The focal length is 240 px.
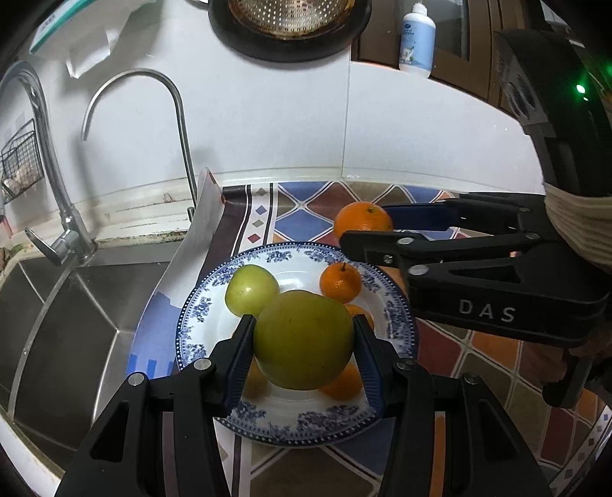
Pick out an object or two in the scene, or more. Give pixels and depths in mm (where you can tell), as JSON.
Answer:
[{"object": "large yellow-green fruit", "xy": [303, 338], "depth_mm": 91}, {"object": "blue-rimmed white plate", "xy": [199, 317], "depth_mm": 202}, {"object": "small mandarin", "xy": [340, 281], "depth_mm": 214}, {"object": "white-and-blue pump bottle", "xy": [416, 38]}, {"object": "smaller green fruit", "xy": [252, 290], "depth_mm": 187}]

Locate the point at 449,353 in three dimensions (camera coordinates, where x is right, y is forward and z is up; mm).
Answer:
(142, 183, -90)

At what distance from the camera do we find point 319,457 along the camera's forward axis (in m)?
0.122

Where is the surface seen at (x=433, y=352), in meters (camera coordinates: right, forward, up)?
(0.123, 0.185, -0.087)

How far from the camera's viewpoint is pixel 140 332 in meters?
0.190

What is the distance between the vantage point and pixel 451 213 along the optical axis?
5.04 inches

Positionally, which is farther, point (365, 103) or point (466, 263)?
point (365, 103)

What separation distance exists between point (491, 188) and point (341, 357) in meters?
0.573

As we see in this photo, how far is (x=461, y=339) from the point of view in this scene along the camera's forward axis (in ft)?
0.631

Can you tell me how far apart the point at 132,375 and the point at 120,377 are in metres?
0.451

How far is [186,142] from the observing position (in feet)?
0.770

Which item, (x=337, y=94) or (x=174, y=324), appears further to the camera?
(x=337, y=94)

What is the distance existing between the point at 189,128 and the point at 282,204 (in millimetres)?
203

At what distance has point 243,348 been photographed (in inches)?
3.48

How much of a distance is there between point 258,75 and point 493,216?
339 mm

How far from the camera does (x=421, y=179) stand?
0.388 m

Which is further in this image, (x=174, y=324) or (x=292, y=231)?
(x=292, y=231)

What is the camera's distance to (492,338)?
188 millimetres
